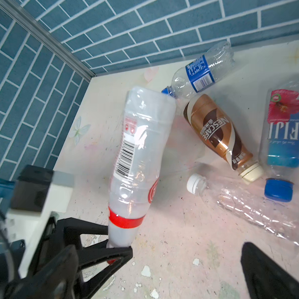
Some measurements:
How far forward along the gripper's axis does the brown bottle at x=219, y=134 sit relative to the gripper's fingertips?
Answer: 19.3 cm
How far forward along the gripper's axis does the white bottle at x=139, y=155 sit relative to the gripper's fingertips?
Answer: 9.4 cm
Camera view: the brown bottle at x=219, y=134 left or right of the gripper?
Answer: Right
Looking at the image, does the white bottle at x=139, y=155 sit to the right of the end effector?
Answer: No
